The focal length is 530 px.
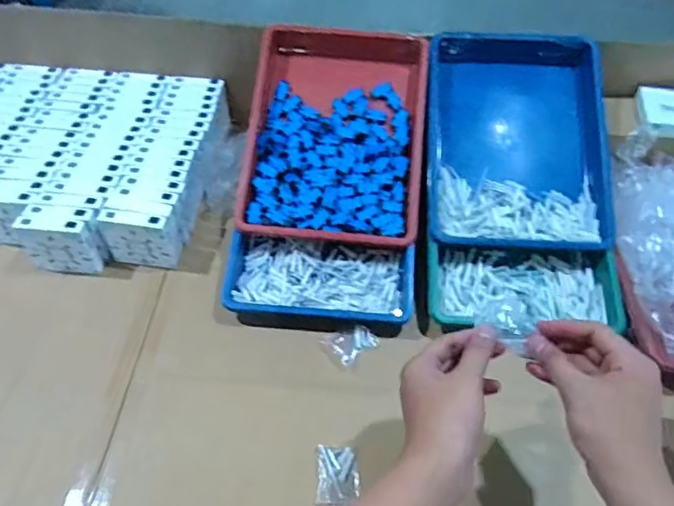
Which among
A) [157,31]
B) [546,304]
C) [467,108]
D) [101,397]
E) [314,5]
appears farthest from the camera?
[314,5]

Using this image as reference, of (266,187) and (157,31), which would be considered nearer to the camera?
(266,187)

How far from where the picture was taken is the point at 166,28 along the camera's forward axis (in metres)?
0.84

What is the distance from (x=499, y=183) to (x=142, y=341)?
0.52 metres

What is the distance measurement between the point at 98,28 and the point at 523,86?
677 mm

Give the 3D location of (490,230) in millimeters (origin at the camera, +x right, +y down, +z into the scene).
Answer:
(202, -29, 697)

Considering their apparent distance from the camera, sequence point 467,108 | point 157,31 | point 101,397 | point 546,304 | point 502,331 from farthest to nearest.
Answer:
point 157,31
point 467,108
point 546,304
point 101,397
point 502,331

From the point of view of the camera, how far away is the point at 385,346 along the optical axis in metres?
0.64

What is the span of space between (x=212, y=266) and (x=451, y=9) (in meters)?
2.07

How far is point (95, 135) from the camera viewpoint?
775mm

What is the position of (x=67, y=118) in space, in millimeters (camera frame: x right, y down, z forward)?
(-405, -202, 795)

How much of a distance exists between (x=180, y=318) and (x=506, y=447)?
418mm

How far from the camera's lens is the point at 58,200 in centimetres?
69.1

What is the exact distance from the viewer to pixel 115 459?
0.57 m

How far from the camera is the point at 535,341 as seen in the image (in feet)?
1.51

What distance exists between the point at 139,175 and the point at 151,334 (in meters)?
0.22

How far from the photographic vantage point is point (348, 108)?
0.76 m

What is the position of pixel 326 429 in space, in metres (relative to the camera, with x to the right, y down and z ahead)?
(-0.012, 0.194, 0.581)

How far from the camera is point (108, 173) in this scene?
28.51 inches

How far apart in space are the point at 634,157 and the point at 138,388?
730 millimetres

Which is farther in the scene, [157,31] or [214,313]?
[157,31]

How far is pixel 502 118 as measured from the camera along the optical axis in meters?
0.77

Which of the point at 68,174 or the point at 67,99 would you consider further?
the point at 67,99
